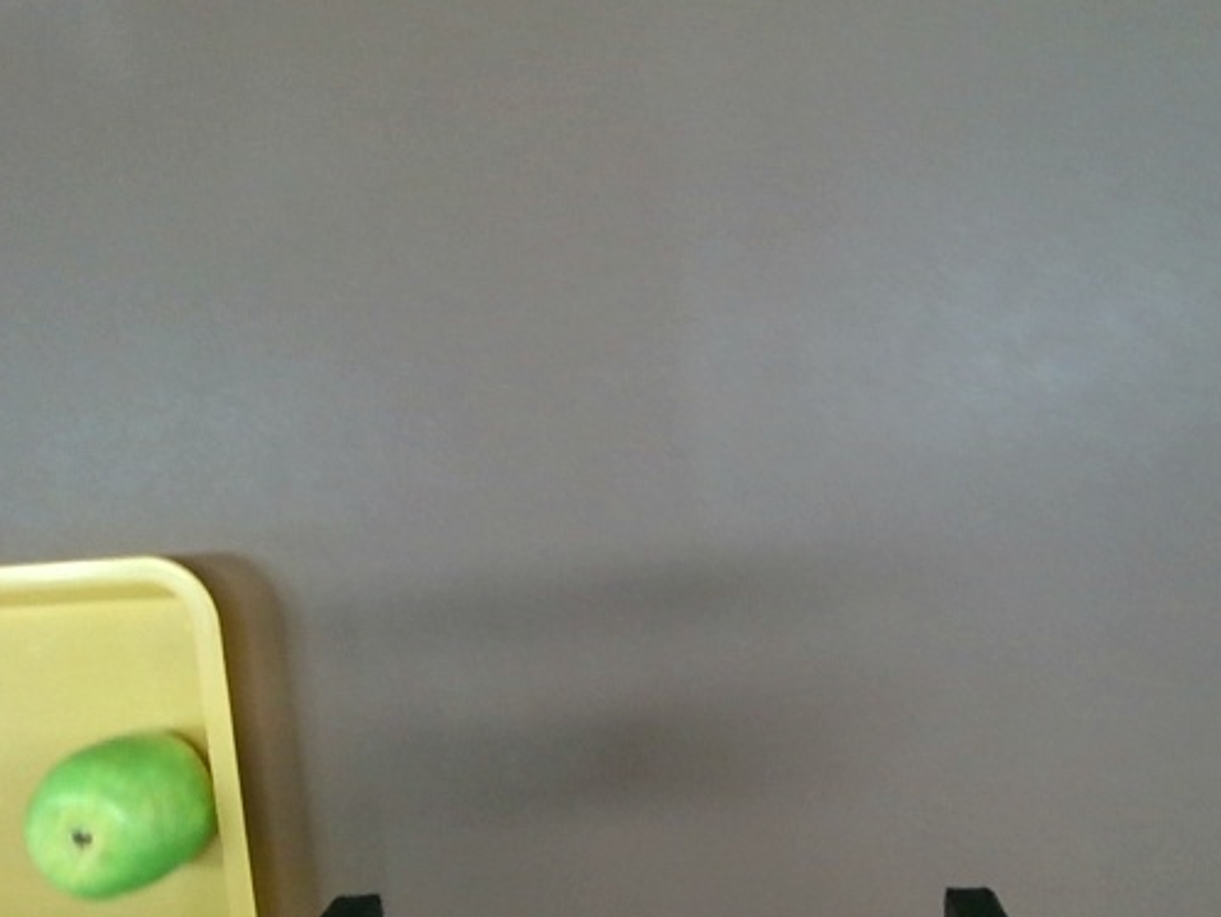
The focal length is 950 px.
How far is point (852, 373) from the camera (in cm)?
44.5
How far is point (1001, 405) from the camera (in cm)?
43.9
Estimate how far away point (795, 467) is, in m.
0.453
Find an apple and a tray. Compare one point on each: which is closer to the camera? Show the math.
Apple: pixel (118, 815), depth ≈ 44.1 cm
Tray: pixel (87, 633), depth ≈ 50.3 cm
Compare the depths: 44.1 < 50.3
Answer: apple
